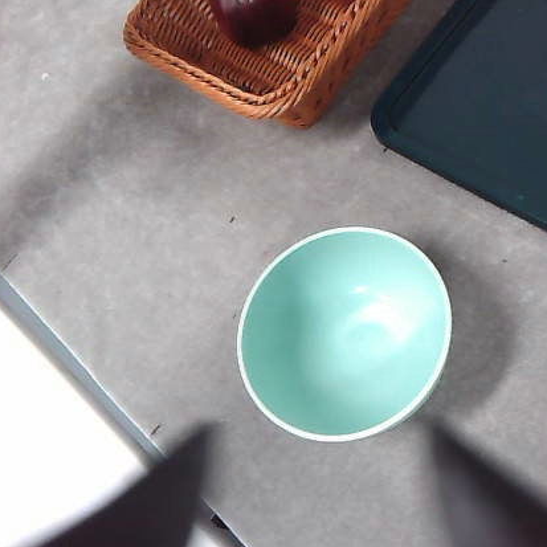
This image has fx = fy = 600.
- Which side of the fingers is the plum on, and how far over (cm)?
- 4.5 cm to the left
- Which side of the fingers is the bowl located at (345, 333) on, and how far over (cm)?
- 1.7 cm to the right
- how far is the plum off the gripper line vertically in the hand cam
Use cm.
- 10.9 cm up
- Along the approach axis only, how far from the fingertips to the plum (cm)?
- 38.6 cm
- Given the gripper's current pointing direction, how far ahead of the fingertips is the bowl (cm)?
- 22.7 cm
